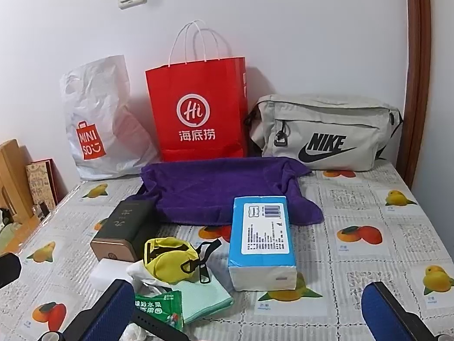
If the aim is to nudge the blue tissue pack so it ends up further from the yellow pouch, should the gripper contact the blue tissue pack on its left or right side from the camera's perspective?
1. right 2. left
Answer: 2
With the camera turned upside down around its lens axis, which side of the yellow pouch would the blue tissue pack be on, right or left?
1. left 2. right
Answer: 1
